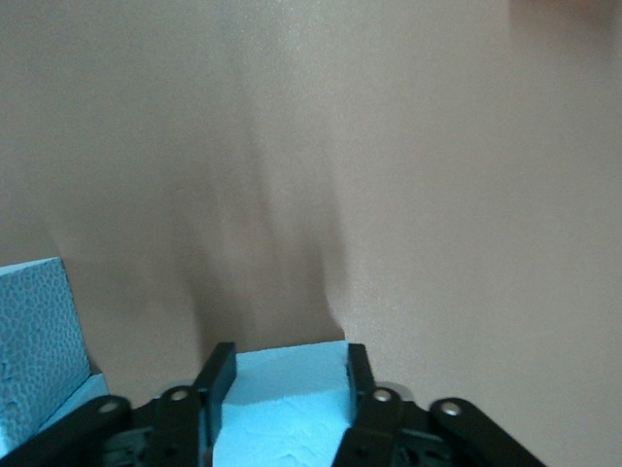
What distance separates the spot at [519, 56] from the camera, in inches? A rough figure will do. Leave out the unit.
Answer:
8
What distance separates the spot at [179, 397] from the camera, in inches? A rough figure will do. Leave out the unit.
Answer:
5
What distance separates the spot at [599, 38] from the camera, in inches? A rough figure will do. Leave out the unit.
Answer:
8
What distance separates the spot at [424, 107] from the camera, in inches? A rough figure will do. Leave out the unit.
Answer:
7
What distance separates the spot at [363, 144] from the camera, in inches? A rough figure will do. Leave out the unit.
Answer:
7
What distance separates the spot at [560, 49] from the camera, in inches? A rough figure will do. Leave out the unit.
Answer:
8
